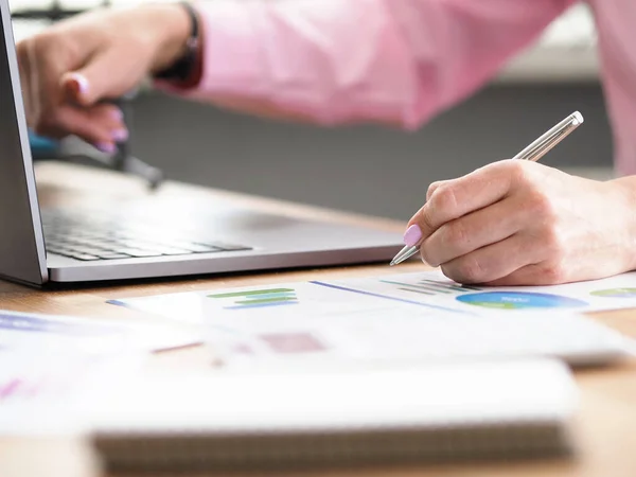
Query: i need the depth for the spiral notebook @ column 337, row 419
Give it in m. Leave out the unit.
Result: 0.475
Query: Checking: how far is the spiral notebook @ column 337, row 419 from the pen @ column 524, row 154? Give it in m. Leave out the unit.
Result: 0.331
Query: From the image, estimate how long the spiral notebook @ column 337, row 419 really is. Give it in m. Leave out the unit.
Result: 0.166
